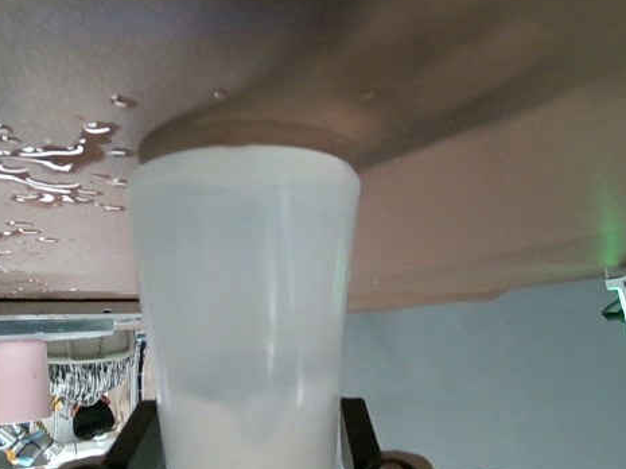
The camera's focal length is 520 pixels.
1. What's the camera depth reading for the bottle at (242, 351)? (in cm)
12.6
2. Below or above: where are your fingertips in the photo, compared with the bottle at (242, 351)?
below
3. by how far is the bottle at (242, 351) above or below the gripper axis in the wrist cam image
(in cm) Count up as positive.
+3.5
